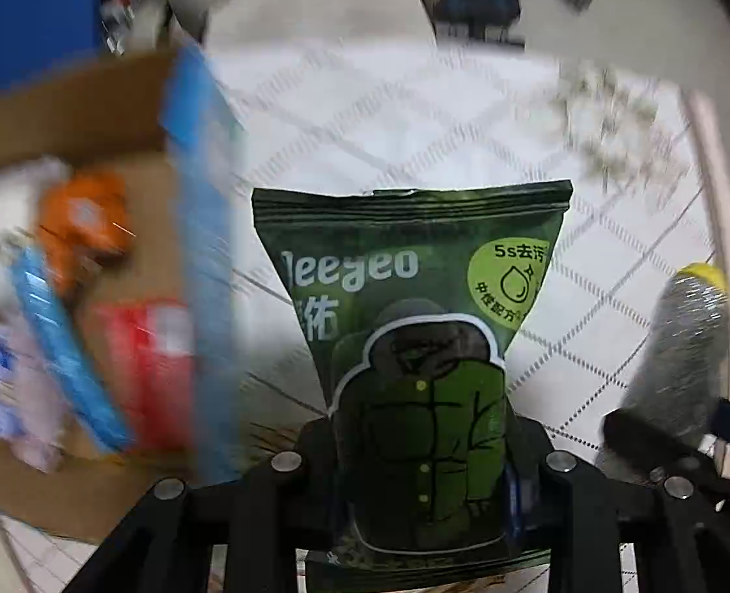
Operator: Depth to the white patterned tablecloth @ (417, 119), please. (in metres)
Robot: 0.268 metres.
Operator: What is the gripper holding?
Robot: a green packet with a jacket picture
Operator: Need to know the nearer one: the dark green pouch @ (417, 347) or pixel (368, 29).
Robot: The dark green pouch @ (417, 347).
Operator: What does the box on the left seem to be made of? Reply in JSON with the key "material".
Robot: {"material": "cardboard"}
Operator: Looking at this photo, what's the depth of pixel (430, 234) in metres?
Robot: 0.082 metres.
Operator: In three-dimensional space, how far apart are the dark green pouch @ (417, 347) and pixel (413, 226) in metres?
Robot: 0.026 metres.
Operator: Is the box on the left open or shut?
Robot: open
